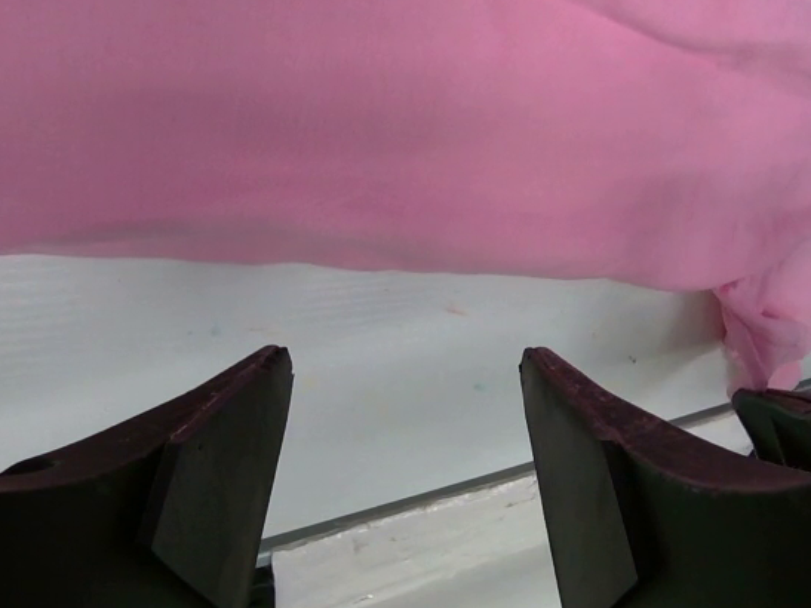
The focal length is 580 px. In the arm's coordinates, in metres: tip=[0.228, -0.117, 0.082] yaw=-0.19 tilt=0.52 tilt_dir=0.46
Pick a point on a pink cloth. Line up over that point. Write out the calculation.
Pink cloth: pixel (659, 108)
Going straight down, the gripper lands at: (322, 231)
Error right in the image ~ 0.149 m
Error up in the image ~ 0.026 m
Image right, in the arm's axes = (cos(yaw), sin(yaw)) = (cos(-0.19), sin(-0.19)) = (0.982, -0.189)
Image up, in the arm's axes = (-sin(yaw), cos(yaw)) = (0.189, 0.982)
Move = error right * image right + error up * image up = 0.149 * (0.982, -0.189) + 0.026 * (0.189, 0.982) = (0.151, -0.003) m
Goal = tip + move = (0.228, -0.117) + (0.151, -0.003) = (0.379, -0.120) m
Distance to move = sqrt(0.151**2 + (-0.003)**2) = 0.151 m
Lined up before the move (within 0.02 m)? 0.151 >= 0.02, so no
